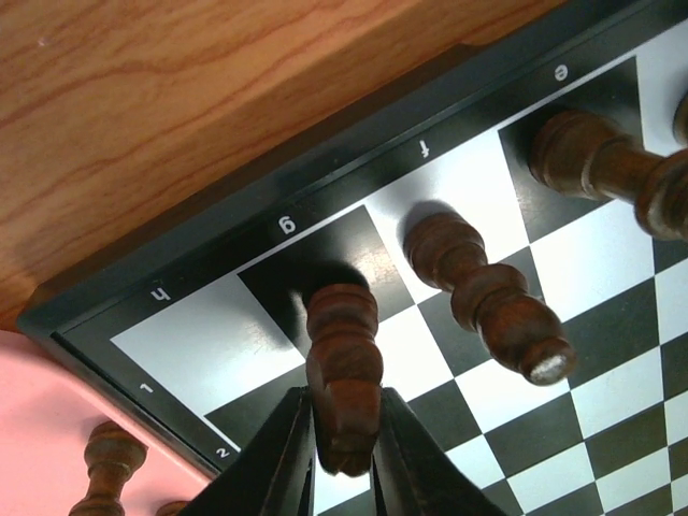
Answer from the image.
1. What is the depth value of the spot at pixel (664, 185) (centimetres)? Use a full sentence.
From the lens, the spot at pixel (664, 185) is about 6.4 cm away.
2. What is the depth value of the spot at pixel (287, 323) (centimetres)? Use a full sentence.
From the lens, the spot at pixel (287, 323) is about 10.1 cm away.
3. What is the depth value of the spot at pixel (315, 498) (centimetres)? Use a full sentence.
From the lens, the spot at pixel (315, 498) is about 13.8 cm away.
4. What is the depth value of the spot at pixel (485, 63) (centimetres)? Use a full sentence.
From the lens, the spot at pixel (485, 63) is about 8.1 cm away.
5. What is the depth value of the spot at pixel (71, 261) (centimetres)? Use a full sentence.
From the lens, the spot at pixel (71, 261) is about 10.0 cm away.
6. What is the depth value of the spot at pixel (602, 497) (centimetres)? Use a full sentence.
From the lens, the spot at pixel (602, 497) is about 17.7 cm away.
